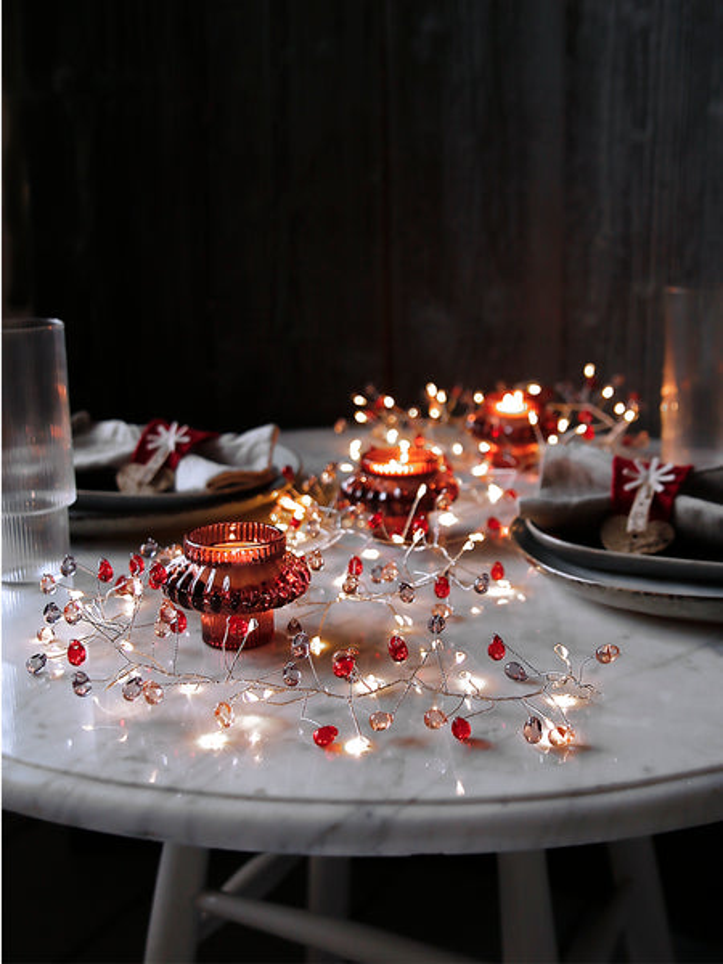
Input: Estimate how far the stack of plates at (172, 506) lies from the white napkin at (193, 466) in the physical scene.
[1] 0.05 m
[2] 0.08 m
Output: [2] 0.08 m
Input: Which is the far one, the mercury glass candle holder at (236, 580) or the white napkin at (193, 466)?
[1] the mercury glass candle holder
[2] the white napkin
Output: [2] the white napkin
Input: Any idea how wide the mercury glass candle holder at (236, 580) is?
[1] 1.00 m
[2] 0.10 m
[3] 0.47 m
[4] 0.22 m
Output: [2] 0.10 m
